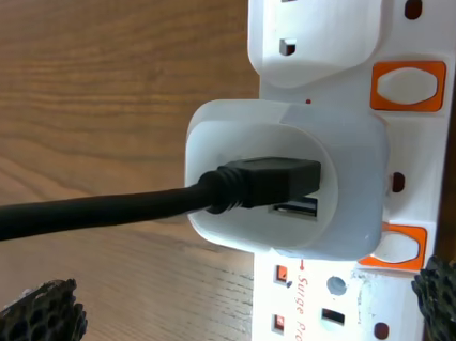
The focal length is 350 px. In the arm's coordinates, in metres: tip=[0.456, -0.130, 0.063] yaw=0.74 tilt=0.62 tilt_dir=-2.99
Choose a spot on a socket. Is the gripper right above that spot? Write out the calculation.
Socket: at (429, 34)
Spot straight below the gripper: (295, 251)
Error right in the image ≈ 0.042 m
Error up in the image ≈ 0.076 m
Image right, in the arm's axes = (cos(yaw), sin(yaw)) = (cos(0.74), sin(0.74)) = (0.738, 0.674)
Image up, in the arm's axes = (-sin(yaw), cos(yaw)) = (-0.674, 0.738)
Move = error right × image right + error up × image up = 0.042 × (0.738, 0.674) + 0.076 × (-0.674, 0.738) = (-0.020, 0.084) m
Goal = tip + move = (0.456, -0.130) + (-0.020, 0.084) = (0.436, -0.046) m
Length of the move = √((-0.020)² + 0.084²) = 0.086 m
Lined up (within 0.02 m)? 0.086 ≥ 0.02, so no
